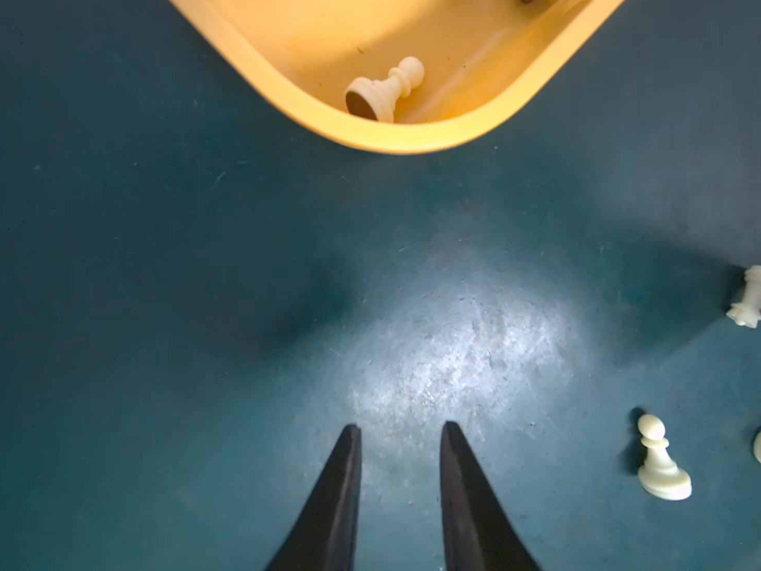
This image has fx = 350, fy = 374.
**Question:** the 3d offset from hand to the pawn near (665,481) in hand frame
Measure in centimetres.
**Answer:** right: 12.7, down: 7.8, forward: 4.0

